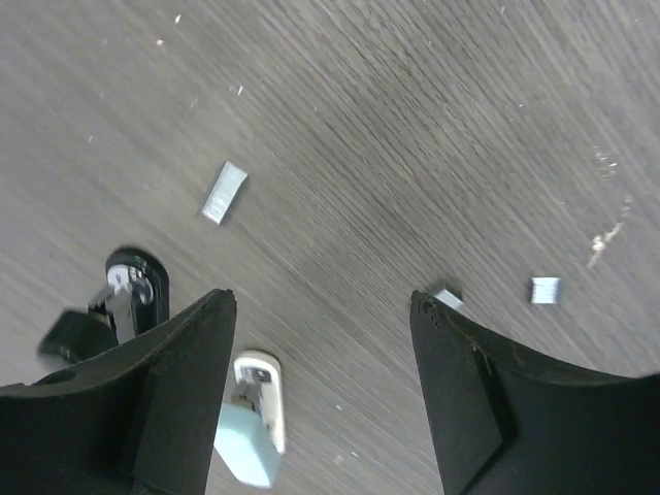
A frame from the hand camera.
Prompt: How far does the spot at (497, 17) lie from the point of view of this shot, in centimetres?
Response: 13.7

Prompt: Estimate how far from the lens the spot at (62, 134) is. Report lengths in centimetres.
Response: 19.8

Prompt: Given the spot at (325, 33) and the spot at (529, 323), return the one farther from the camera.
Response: spot at (529, 323)

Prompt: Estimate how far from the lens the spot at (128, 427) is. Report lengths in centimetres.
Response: 7.0

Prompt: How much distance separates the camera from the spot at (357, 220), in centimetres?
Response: 19.2

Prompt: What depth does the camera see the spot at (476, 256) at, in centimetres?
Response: 18.9

